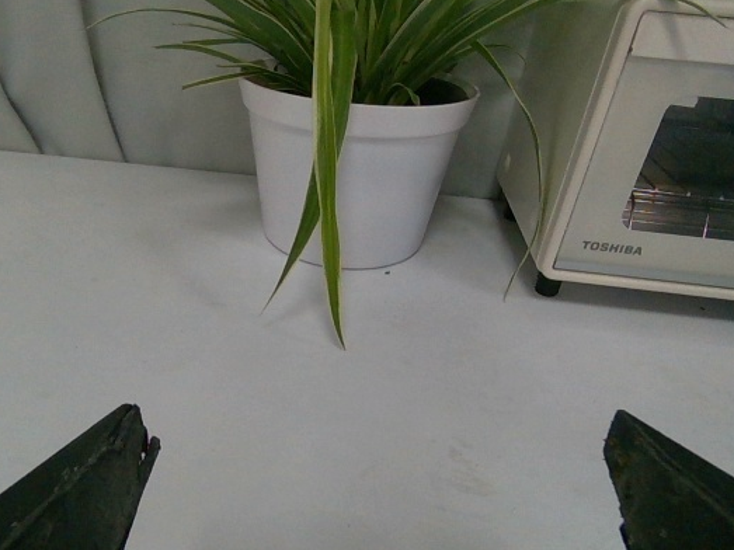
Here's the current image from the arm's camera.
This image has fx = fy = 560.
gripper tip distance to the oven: 33.3 centimetres
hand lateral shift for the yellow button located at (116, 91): Not in this picture
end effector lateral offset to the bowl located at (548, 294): Bowl not visible
